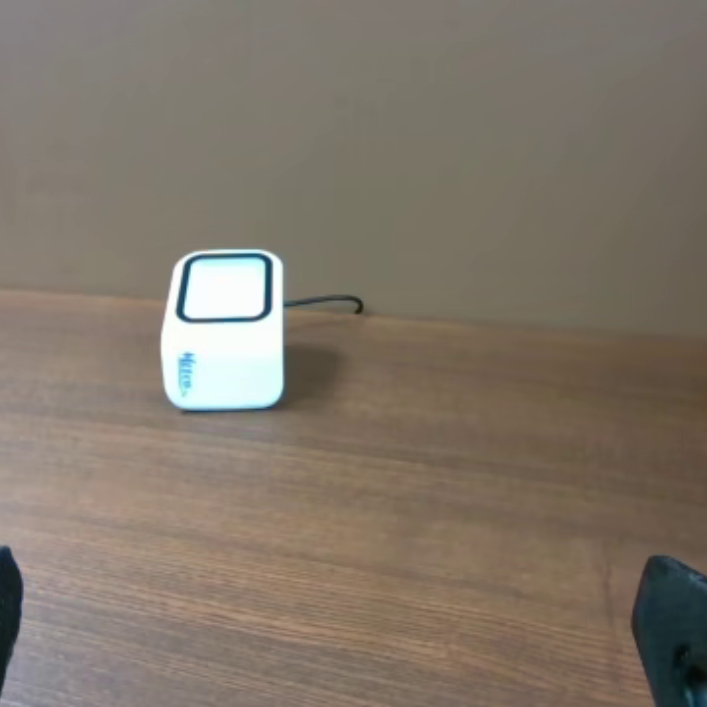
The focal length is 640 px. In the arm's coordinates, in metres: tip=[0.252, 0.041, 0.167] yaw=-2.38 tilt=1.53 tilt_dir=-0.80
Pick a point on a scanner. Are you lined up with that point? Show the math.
Scanner: pixel (230, 332)
Where the gripper would land if lowered vertically: below the image
Error right in the image ≈ -0.074 m
Error up in the image ≈ 0.346 m
Image right, in the arm's axes = (cos(yaw), sin(yaw)) = (cos(-2.38), sin(-2.38)) = (-0.724, -0.690)
Image up, in the arm's axes = (-sin(yaw), cos(yaw)) = (0.690, -0.724)
Move = error right × image right + error up × image up = -0.074 × (-0.724, -0.690) + 0.346 × (0.690, -0.724) = (0.292, -0.199) m
Target = tip + move = (0.252, 0.041) + (0.292, -0.199) = (0.544, -0.158) m
Distance to move = √(0.292² + (-0.199)²) = 0.353 m
Lined up (within 0.02 m)? 0.353 ≥ 0.02, so no
